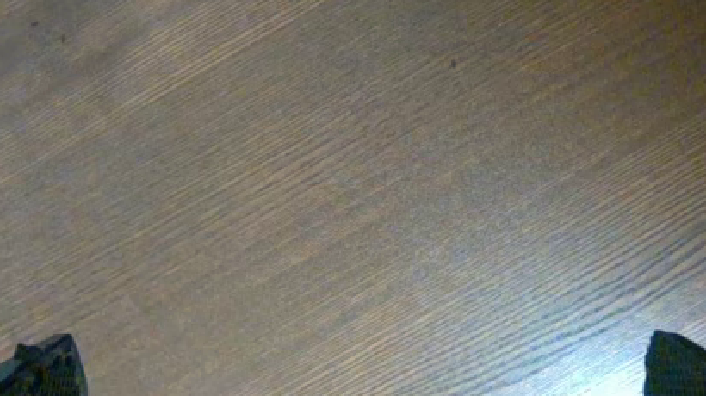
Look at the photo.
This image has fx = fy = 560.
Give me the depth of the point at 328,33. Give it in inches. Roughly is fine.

I'd say 14 in.

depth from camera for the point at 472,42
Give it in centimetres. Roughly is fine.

About 36 cm from the camera.

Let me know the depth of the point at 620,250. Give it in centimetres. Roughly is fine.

Estimated at 35 cm.

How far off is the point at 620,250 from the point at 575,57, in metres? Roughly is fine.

Roughly 0.13 m in a straight line.

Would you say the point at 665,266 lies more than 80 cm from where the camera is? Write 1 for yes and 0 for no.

0

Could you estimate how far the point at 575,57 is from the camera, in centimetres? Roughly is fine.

Looks like 36 cm.

